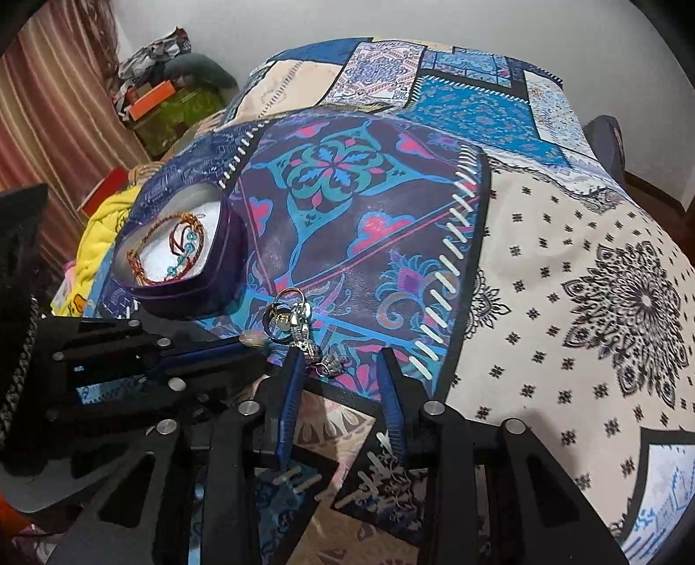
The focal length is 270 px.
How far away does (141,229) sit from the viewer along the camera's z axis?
0.166m

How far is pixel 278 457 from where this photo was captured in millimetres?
63

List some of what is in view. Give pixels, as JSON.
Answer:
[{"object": "silver ring", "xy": [328, 362]}]

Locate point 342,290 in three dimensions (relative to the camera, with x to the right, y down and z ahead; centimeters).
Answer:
(-0.3, 0.4, 15.5)

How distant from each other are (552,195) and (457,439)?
171mm

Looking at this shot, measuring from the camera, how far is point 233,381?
0.113 m

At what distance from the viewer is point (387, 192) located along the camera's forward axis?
0.163 meters

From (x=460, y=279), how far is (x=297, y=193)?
122 millimetres

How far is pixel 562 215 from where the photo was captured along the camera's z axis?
0.135 metres

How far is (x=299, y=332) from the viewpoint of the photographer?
0.466 ft

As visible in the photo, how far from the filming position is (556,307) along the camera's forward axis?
0.377 ft

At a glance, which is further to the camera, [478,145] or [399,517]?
[478,145]

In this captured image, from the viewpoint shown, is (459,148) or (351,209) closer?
(351,209)

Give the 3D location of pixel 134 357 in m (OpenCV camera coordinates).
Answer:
(-0.105, 0.037, 0.102)

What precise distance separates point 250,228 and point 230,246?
1.42 inches

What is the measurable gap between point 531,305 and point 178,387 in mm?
177

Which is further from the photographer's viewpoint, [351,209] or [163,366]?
[351,209]

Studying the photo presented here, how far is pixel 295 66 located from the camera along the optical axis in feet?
1.572
